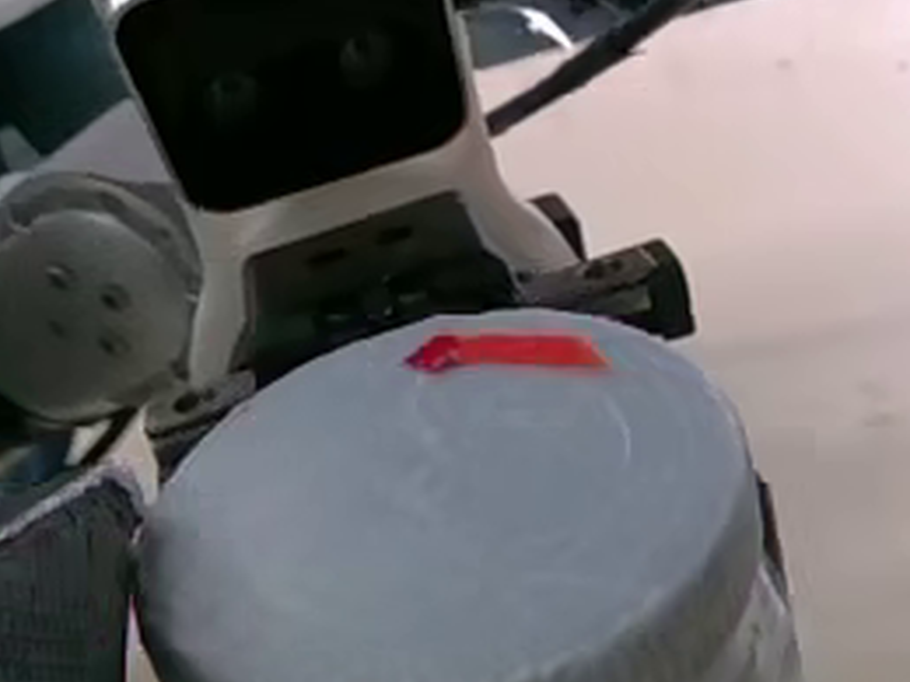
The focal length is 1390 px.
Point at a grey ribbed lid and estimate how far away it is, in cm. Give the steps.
Position in the image: (421, 589)
Opposite edges: (152, 646), (753, 483)
Size in pixels = sqrt((753 - 152)**2 + (646 - 483)**2) = 623 px
Physical size ~ 4.3 cm
Depth = focal length * physical size / size in pixels = 1390 * 4.3 / 623 = 9.6 cm
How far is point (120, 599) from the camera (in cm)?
9.7
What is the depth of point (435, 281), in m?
0.20
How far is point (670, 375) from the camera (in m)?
0.11
